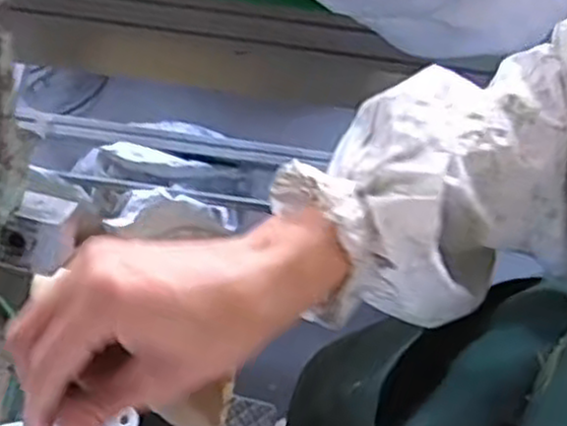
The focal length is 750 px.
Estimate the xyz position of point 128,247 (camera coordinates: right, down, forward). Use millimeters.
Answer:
(-65, 14, 308)

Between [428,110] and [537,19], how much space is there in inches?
12.62

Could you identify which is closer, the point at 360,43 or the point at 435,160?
the point at 435,160

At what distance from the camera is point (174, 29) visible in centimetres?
76.0

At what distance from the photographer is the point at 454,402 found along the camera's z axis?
460 mm

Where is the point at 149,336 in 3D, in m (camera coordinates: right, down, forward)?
(-0.053, 0.049, 0.289)

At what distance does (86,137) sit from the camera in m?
1.444

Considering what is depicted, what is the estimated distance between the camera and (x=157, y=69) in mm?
912

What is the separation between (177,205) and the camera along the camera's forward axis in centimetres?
133.3

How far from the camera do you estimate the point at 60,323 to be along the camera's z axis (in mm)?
298

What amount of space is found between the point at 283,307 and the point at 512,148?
140 millimetres

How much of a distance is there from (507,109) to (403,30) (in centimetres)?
25.5

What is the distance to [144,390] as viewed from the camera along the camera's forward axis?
30.1 centimetres

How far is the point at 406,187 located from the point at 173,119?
1.297 metres

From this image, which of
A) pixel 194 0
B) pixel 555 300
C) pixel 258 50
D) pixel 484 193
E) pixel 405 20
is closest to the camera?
pixel 484 193

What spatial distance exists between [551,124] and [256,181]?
43.72 inches

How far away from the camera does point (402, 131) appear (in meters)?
0.341

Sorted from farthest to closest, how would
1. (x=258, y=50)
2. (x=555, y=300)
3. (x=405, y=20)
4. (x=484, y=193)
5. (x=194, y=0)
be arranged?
1. (x=258, y=50)
2. (x=194, y=0)
3. (x=405, y=20)
4. (x=555, y=300)
5. (x=484, y=193)

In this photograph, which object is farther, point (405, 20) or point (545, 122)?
point (405, 20)

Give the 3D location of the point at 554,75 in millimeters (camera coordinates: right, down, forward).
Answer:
(128, -65, 375)

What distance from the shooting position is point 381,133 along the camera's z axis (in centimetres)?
35.5

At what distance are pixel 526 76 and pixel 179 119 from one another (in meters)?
1.240

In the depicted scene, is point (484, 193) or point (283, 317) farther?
point (484, 193)
